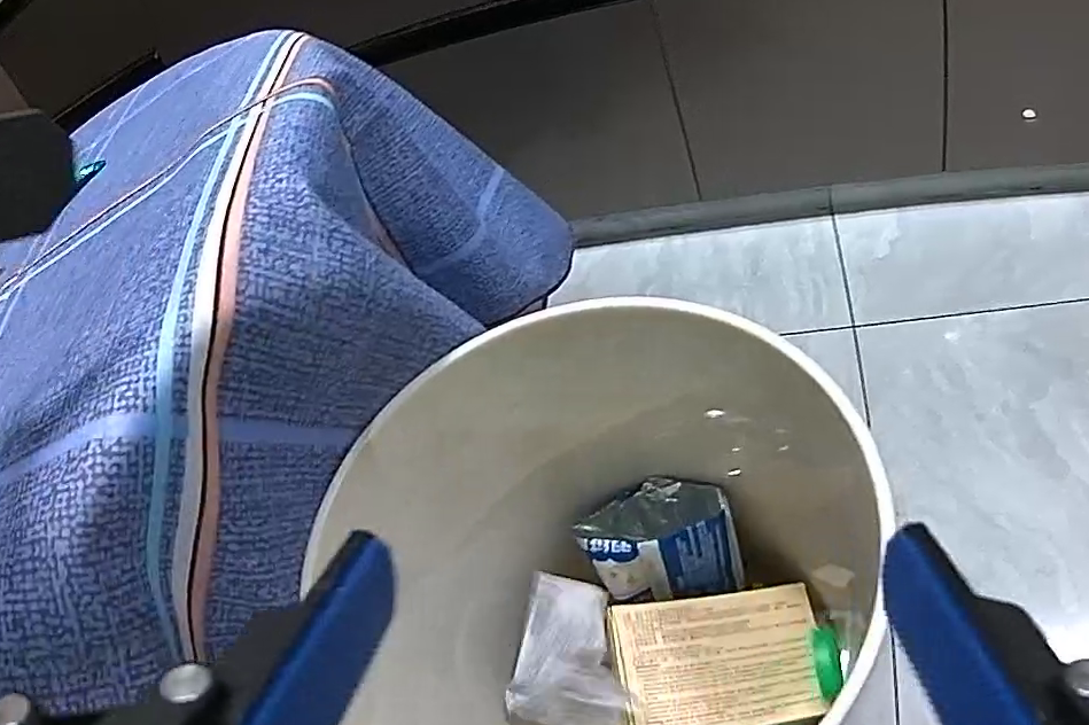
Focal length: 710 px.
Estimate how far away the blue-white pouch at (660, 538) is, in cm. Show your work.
True span ≈ 7.7 cm
Edges: (580, 547), (736, 530)
Span in pixels = √((736 - 580)² + (547 - 530)²) = 157 px
Depth = focal length · true span / span in pixels = 710 · 7.7 / 157 = 34.8 cm
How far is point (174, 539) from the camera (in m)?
0.165
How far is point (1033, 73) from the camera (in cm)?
73.5
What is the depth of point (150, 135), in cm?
31.0
